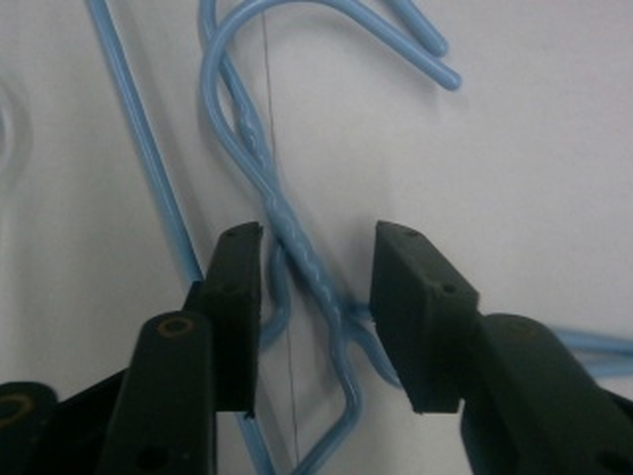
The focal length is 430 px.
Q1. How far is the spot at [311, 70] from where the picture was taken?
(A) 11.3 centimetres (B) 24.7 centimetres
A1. (A) 11.3 centimetres

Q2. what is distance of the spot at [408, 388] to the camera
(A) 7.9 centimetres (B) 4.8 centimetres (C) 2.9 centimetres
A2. (A) 7.9 centimetres

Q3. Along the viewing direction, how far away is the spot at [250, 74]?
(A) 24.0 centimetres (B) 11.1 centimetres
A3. (B) 11.1 centimetres

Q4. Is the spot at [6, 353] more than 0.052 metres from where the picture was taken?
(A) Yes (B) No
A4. (A) Yes

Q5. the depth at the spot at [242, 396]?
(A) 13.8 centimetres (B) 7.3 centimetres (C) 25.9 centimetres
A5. (B) 7.3 centimetres

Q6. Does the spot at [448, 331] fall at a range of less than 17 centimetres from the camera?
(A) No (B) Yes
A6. (B) Yes

